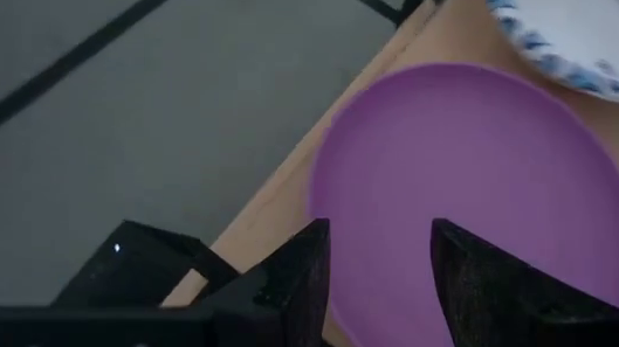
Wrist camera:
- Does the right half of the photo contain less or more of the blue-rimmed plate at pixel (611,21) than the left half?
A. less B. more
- B.
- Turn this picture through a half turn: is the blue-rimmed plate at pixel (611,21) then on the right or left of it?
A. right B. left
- B.
